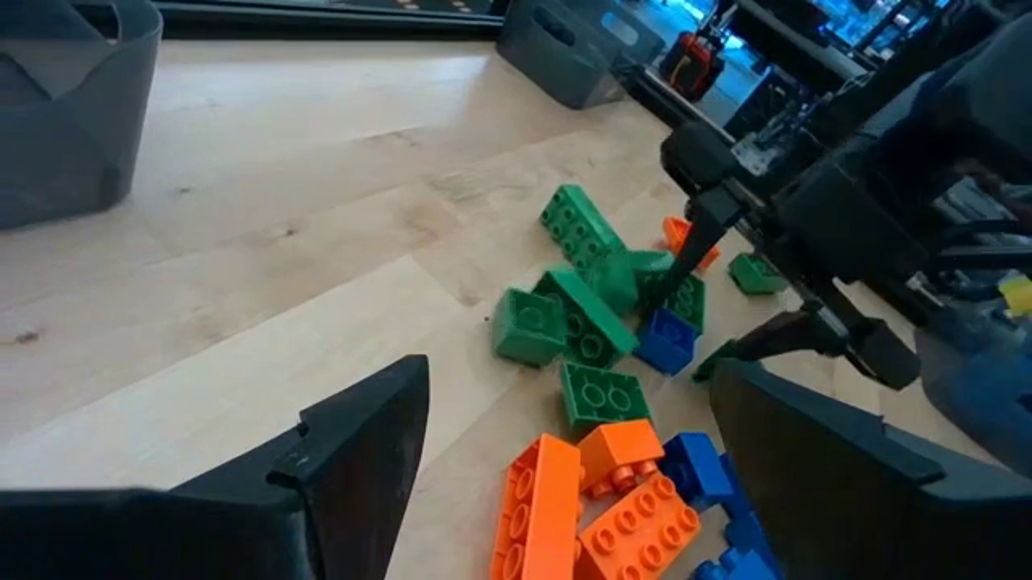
To reach the small blue block located at [668, 337] in this image, which way should the orange block located at [536, 538] go vertically?
up
Quick check: is the small blue block located at [668, 337] narrow enough for fingers that open to 6 centimetres?
yes
Does sliding the small blue block located at [668, 337] across to the orange block located at [536, 538] bring it closer to the camera or take it farther from the camera?
closer
